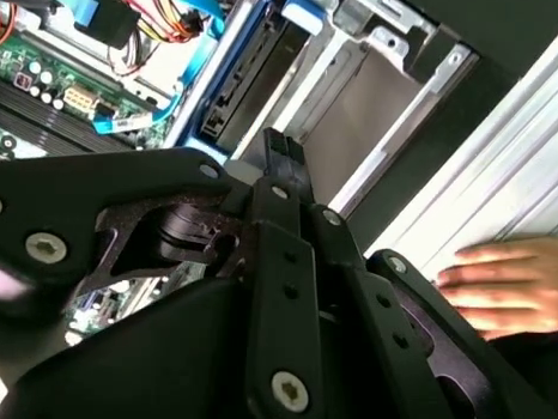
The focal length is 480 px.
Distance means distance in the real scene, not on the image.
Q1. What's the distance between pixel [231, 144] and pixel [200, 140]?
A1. 1.4 centimeters

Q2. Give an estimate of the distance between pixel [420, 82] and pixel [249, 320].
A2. 14.7 centimeters

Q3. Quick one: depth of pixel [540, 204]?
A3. 42.9 centimeters

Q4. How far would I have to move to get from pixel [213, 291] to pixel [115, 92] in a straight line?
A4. 29.1 centimeters

